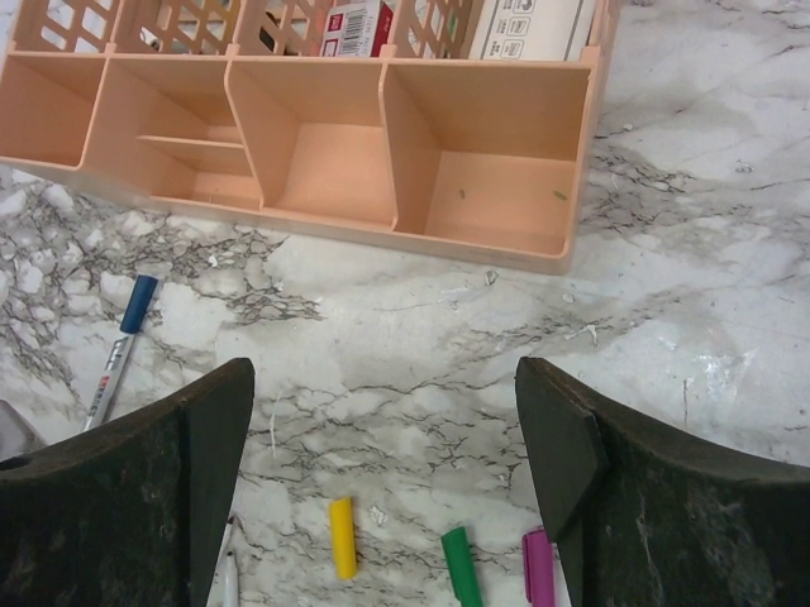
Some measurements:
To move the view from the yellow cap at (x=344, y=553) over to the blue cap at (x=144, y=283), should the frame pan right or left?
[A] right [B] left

B

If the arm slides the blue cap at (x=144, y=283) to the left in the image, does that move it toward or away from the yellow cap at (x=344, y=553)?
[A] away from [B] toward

A

